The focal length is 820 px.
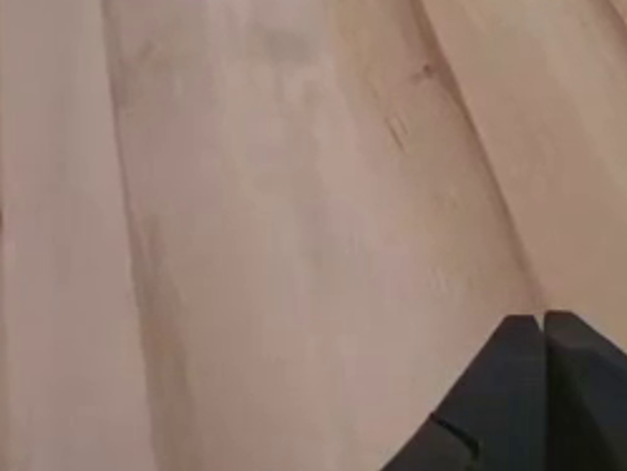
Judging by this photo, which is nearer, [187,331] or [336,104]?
[187,331]

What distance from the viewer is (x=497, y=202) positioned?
0.990ft

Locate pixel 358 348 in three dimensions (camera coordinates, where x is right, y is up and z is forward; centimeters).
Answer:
(1.7, -3.9, 28.4)

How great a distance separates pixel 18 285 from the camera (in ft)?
1.06

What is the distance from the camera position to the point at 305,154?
0.33m

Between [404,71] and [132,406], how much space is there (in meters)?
0.17

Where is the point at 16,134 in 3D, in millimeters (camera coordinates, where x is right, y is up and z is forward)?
(-119, 42, 359)

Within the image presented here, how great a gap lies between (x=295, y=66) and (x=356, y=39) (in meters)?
0.03

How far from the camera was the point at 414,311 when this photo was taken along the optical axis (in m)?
0.29

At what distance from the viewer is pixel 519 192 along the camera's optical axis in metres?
0.30

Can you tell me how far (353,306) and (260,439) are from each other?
54mm

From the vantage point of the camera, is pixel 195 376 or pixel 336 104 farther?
pixel 336 104

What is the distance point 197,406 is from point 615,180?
17.1 centimetres

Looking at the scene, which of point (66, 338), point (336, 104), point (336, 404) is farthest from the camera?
point (336, 104)

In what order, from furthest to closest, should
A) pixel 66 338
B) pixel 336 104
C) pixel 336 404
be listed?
pixel 336 104, pixel 66 338, pixel 336 404

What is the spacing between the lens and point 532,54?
0.33 meters

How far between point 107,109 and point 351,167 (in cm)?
10.8

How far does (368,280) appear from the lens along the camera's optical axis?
0.30 metres

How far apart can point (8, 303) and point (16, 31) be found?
138 mm

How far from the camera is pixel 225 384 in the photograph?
287 mm

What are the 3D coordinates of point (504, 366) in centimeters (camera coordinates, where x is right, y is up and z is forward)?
(2.0, -1.4, 8.5)

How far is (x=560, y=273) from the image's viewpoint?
283 millimetres

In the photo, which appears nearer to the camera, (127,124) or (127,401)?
(127,401)
